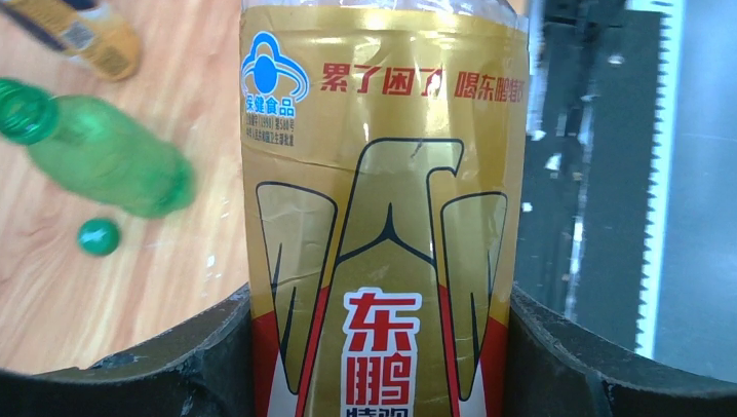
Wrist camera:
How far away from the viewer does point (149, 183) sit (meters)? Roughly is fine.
About 0.31 meters from the camera.

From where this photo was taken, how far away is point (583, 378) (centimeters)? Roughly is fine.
Looks like 7 centimeters.

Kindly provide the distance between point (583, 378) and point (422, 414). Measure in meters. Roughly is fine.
roughly 0.03 meters

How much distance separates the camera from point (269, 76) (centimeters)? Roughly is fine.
That's 8 centimeters.

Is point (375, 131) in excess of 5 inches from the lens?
no

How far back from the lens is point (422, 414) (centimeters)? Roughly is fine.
Its depth is about 9 centimeters.

